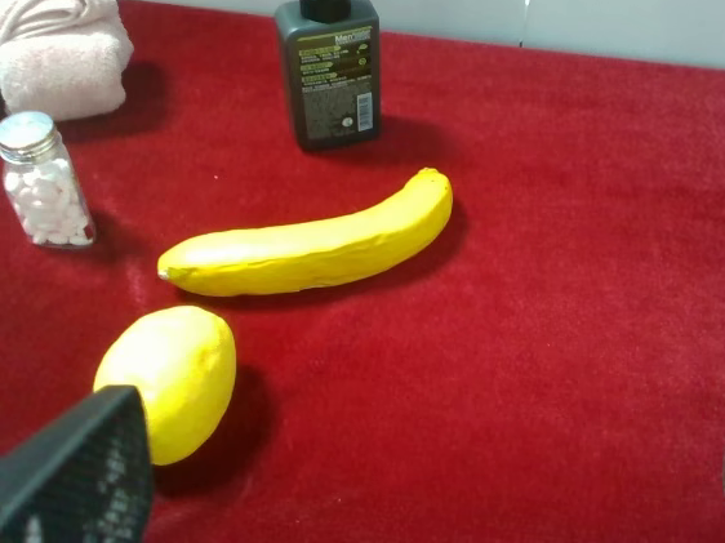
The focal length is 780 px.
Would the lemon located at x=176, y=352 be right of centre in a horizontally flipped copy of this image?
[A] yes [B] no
[A]
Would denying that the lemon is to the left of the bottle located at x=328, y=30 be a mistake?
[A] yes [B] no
[A]
